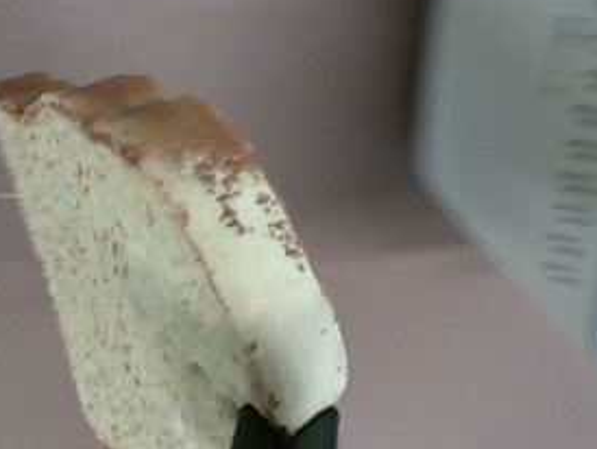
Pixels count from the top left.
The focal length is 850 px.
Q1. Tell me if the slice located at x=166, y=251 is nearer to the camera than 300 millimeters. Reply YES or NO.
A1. YES.

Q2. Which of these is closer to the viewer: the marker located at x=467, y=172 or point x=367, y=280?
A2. I can't find the marker in this picture.

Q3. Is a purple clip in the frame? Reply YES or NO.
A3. NO.

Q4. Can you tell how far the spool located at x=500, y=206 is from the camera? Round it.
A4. I don't see the spool anywhere in the frame.

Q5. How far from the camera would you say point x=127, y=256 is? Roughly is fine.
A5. About 171 millimeters.

